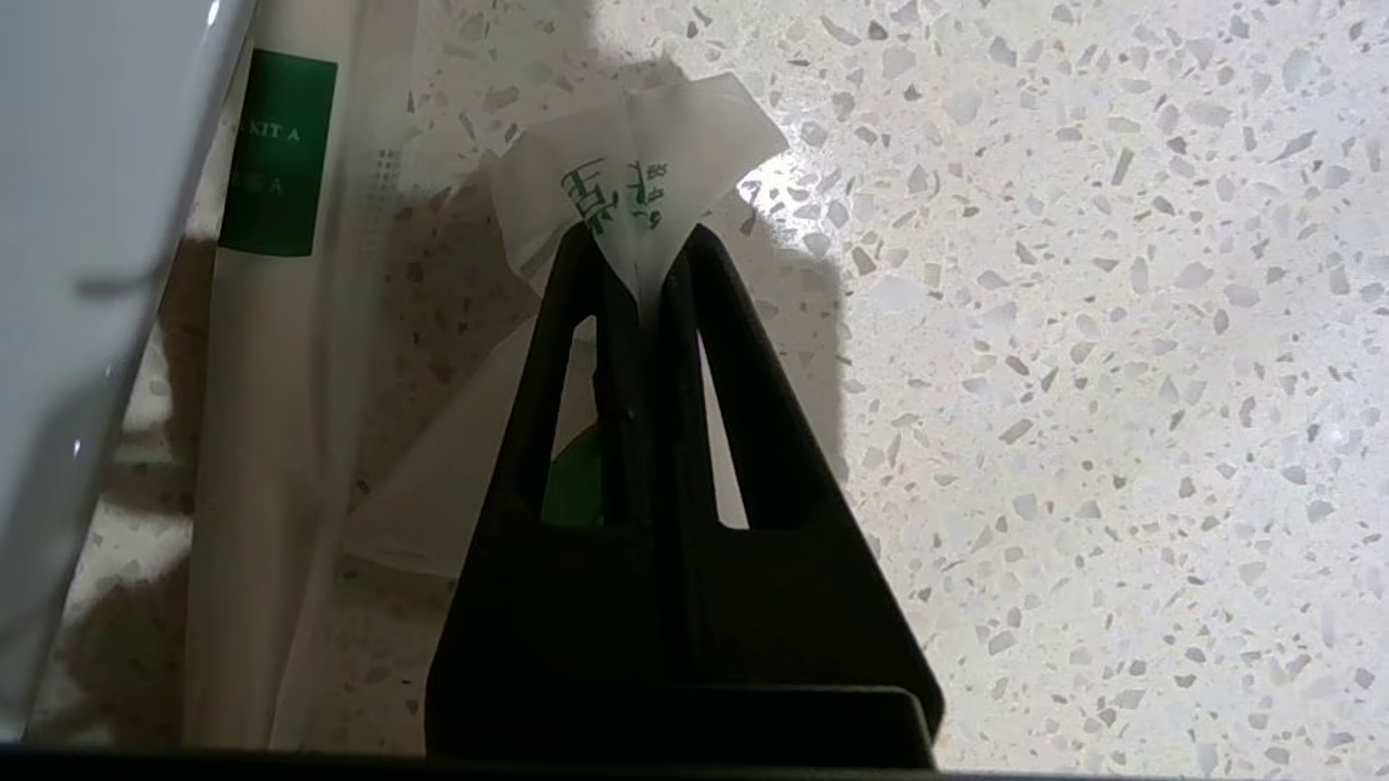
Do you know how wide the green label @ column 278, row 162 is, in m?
0.012 m
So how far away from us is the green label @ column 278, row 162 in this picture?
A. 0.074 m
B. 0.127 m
B.
